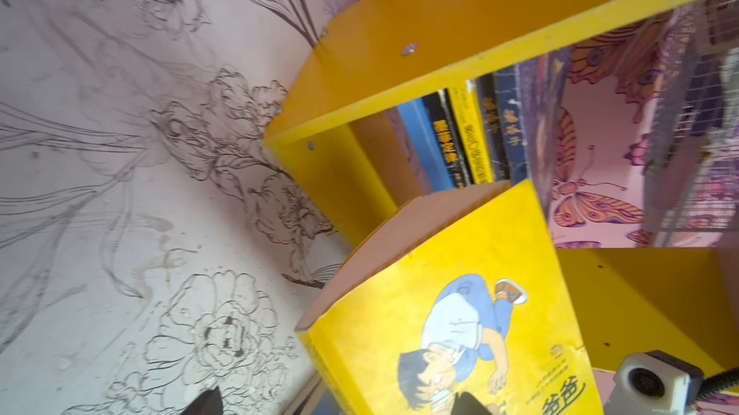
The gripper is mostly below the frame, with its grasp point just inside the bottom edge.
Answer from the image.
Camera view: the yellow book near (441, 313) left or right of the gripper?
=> right
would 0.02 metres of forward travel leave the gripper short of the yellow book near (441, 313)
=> yep
